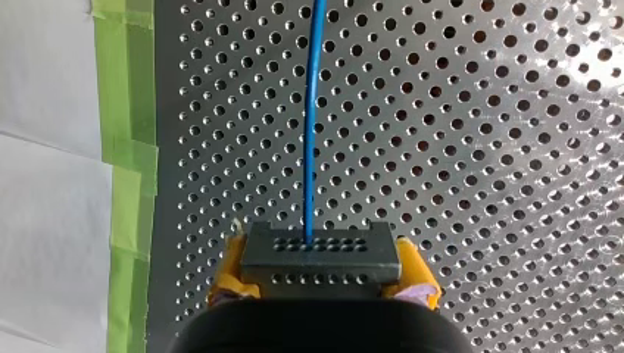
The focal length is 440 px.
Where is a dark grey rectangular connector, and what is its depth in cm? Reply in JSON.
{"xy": [339, 268], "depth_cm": 11.4}
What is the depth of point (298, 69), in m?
0.332
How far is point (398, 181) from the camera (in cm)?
34.5
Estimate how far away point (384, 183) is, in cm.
34.6
